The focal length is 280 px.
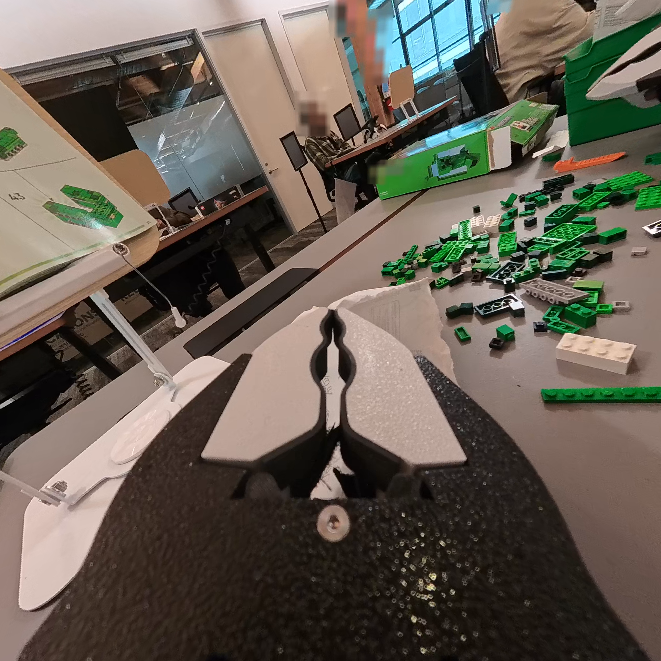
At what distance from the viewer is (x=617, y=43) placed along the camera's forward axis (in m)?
0.375

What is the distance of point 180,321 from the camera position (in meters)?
1.172

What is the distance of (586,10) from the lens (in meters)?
1.476

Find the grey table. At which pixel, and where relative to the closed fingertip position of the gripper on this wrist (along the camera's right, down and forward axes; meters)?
(592,482), offset (0.119, 0.078, -0.017)

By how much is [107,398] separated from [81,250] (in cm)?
28.6

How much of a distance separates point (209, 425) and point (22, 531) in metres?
0.356

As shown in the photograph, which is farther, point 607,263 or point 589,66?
point 589,66

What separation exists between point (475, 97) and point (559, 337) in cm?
219.4

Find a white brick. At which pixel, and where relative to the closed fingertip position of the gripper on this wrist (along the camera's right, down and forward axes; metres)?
[595, 352], offset (0.156, 0.022, 0.020)

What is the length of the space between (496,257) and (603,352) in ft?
0.508

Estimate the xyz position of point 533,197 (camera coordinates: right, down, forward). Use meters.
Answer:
(0.267, -0.175, 0.366)

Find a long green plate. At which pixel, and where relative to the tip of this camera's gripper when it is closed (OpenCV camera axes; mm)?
[600,393], offset (146, 43, 6)

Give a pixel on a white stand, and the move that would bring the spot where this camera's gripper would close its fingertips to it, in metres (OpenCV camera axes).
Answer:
(71, 518), offset (-0.224, 0.172, 0.096)

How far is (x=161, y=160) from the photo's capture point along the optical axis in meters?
3.153

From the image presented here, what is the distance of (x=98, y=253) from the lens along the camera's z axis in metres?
0.245

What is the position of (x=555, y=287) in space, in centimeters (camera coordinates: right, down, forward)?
(17.9, -3.4, 22.1)

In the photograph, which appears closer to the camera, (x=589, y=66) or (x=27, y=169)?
(x=27, y=169)

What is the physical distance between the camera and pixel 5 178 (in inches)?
8.83

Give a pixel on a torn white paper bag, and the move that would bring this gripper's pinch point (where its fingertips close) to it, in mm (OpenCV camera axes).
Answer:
[400,314], offset (44, -1, 32)

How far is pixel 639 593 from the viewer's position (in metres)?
0.098

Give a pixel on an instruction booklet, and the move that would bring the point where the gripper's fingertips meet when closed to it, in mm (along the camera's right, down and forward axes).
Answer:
[53,200], offset (-244, -105, 100)

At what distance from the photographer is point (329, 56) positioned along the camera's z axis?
13.592 feet

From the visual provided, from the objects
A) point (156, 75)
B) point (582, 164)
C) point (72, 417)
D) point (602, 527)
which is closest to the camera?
point (602, 527)
